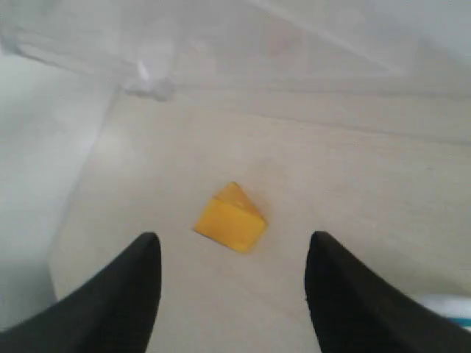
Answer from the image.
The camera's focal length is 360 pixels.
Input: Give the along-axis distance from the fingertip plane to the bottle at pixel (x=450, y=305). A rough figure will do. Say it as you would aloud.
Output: three centimetres
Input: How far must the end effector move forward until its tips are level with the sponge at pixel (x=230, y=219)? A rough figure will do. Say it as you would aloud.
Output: fifteen centimetres
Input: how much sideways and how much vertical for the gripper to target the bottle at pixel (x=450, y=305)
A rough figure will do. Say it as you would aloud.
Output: ten centimetres to the right, five centimetres down
